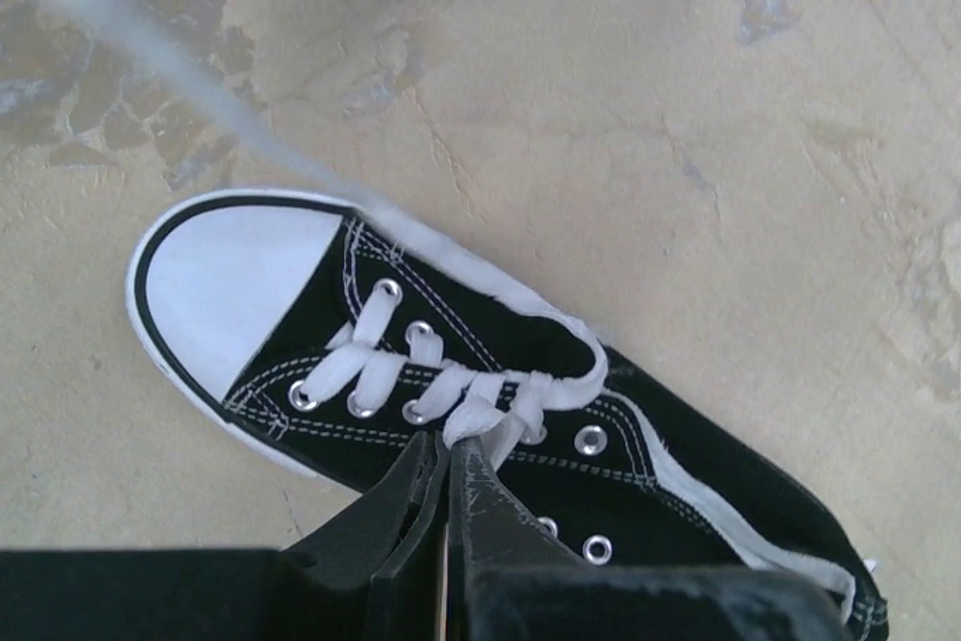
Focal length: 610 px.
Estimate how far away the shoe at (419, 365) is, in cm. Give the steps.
Actual size ≈ 22.3 cm
Edge pixels: (128, 272), (809, 491)
Size in the image = √((809 - 128)² + (491 - 272)²) = 715 px
Distance from the camera = focal length × actual size / size in the image = 610 × 22.3 / 715 = 19.0 cm
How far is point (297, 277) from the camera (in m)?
0.182
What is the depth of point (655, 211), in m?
0.239
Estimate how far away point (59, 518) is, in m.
0.200
